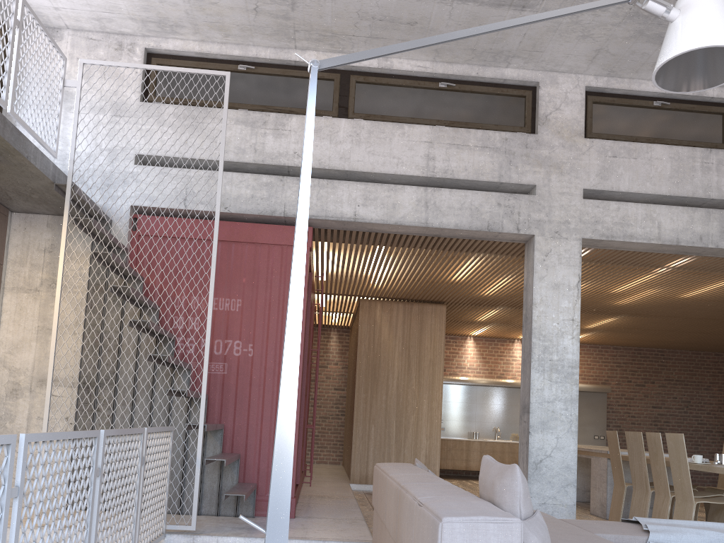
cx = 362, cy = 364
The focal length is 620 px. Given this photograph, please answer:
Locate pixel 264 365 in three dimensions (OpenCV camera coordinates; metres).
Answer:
(-1.03, 0.00, 6.56)

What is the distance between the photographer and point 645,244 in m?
6.89

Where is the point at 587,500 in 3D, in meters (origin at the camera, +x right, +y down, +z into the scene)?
(3.73, 2.25, 10.26)

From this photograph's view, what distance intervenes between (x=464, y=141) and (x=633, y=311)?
5456mm

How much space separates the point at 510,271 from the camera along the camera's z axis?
27.7 feet

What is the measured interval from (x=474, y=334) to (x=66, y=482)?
39.2 ft

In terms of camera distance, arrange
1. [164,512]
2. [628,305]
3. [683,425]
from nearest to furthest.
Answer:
[164,512], [628,305], [683,425]

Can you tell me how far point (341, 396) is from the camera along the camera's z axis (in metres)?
14.3

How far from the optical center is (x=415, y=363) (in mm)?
10484

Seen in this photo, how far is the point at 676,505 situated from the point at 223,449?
4661mm

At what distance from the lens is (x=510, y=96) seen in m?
6.97

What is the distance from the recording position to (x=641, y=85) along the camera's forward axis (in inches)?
274

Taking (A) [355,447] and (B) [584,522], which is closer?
(B) [584,522]

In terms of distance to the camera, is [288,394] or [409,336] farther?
[409,336]

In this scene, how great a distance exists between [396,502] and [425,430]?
6.76 meters

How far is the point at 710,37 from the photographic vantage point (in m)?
3.02

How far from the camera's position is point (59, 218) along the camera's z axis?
21.1 ft

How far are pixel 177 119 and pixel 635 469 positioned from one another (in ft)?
21.1

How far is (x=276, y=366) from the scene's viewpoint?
6.56 meters

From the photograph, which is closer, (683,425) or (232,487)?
(232,487)

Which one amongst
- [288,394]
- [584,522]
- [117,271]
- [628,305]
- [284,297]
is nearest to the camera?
[288,394]

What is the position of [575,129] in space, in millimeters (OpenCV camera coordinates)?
(2364, -2608, 6874)

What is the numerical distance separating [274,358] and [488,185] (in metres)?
3.03
